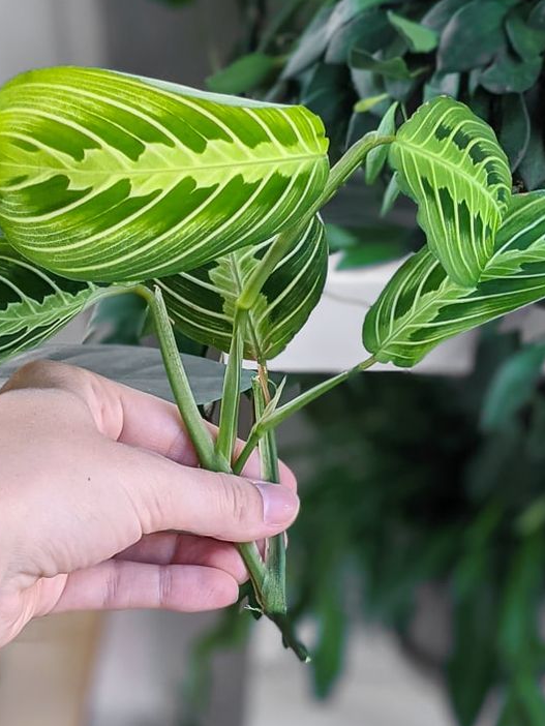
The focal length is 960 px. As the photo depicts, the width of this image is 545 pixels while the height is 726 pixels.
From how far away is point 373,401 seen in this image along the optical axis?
2.44 feet

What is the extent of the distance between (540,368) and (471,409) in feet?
0.70

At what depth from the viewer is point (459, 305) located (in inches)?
10.9

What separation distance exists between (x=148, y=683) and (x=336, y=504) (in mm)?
461

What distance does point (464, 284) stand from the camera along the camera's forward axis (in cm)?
24

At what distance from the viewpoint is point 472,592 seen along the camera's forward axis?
71cm

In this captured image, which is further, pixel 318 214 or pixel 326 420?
pixel 326 420

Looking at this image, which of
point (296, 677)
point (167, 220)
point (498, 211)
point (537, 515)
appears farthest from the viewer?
point (296, 677)

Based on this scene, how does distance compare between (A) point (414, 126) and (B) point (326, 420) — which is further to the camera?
(B) point (326, 420)

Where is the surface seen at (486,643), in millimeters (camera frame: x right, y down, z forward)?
(161, 211, 711)

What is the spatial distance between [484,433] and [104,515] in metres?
0.50

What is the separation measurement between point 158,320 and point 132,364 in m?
0.07

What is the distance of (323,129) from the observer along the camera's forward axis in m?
0.22

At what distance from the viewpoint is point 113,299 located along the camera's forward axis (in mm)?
497

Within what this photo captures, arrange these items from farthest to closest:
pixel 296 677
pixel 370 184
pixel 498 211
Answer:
1. pixel 296 677
2. pixel 370 184
3. pixel 498 211

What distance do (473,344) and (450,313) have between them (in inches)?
6.8

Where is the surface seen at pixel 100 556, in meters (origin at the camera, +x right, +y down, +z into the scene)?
(-0.05, 0.06, 0.30)

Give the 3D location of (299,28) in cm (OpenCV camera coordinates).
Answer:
(1, -17, 49)

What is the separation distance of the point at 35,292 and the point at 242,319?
0.06 meters

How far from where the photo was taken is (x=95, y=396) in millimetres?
321

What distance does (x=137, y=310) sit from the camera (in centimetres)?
49

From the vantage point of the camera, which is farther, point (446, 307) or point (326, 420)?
point (326, 420)

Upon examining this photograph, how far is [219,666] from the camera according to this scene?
42.2 inches
